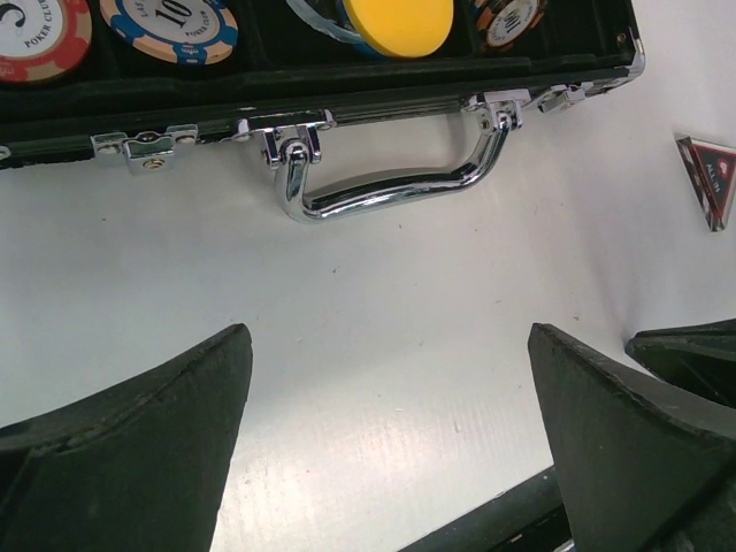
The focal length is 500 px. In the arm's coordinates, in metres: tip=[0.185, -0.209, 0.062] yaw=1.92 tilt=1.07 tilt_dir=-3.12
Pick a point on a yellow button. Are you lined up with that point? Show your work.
Yellow button: pixel (401, 25)
Where the gripper would land if it went straight down: (320, 334)
Error right in the image ≈ 0.020 m
Error up in the image ≈ 0.120 m
Image right, in the arm's axes = (cos(yaw), sin(yaw)) = (cos(1.92), sin(1.92)) = (-0.342, 0.940)
Image up, in the arm's axes = (-sin(yaw), cos(yaw)) = (-0.940, -0.342)
Move = error right * image right + error up * image up = 0.020 * (-0.342, 0.940) + 0.120 * (-0.940, -0.342) = (-0.120, -0.022) m
New position = tip + move = (0.185, -0.209) + (-0.120, -0.022) = (0.065, -0.231) m
Distance to move = sqrt((-0.120)^2 + (-0.022)^2) = 0.122 m
Lined up (within 0.02 m)? 0.122 >= 0.02, so no
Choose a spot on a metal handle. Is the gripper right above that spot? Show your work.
Metal handle: pixel (293, 155)
Where the gripper would land if it went straight down: (320, 334)
Error right in the image ≈ -0.023 m
Error up in the image ≈ 0.059 m
Image right, in the arm's axes = (cos(yaw), sin(yaw)) = (cos(1.92), sin(1.92)) = (-0.342, 0.940)
Image up, in the arm's axes = (-sin(yaw), cos(yaw)) = (-0.940, -0.342)
Move = error right * image right + error up * image up = -0.023 * (-0.342, 0.940) + 0.059 * (-0.940, -0.342) = (-0.048, -0.042) m
New position = tip + move = (0.185, -0.209) + (-0.048, -0.042) = (0.137, -0.251) m
Distance to move = sqrt((-0.048)^2 + (-0.042)^2) = 0.064 m
Lined up (within 0.02 m)? 0.064 >= 0.02, so no
